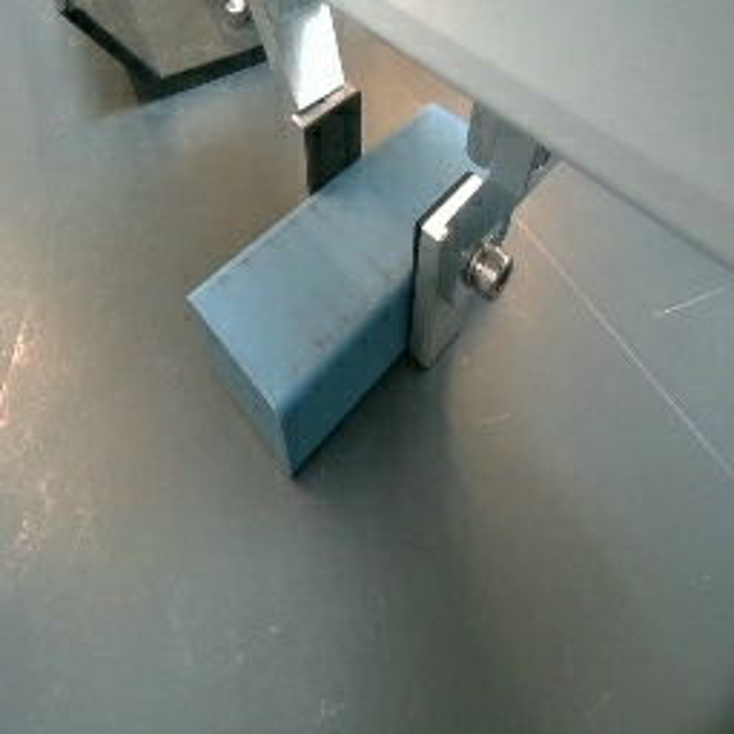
the spot at pixel (379,572) depth from viewpoint: 11.1 cm
more remote of the spot at pixel (322,626) and the spot at pixel (437,371): The spot at pixel (437,371)
measured depth of the spot at pixel (319,626): 10.5 cm
farther from camera (the spot at pixel (265,543) vs the spot at pixel (32,248)): The spot at pixel (32,248)
the spot at pixel (635,397) z distance from camera: 13.3 cm
the spot at pixel (379,572)–the spot at pixel (635,397) distance: 8.7 cm
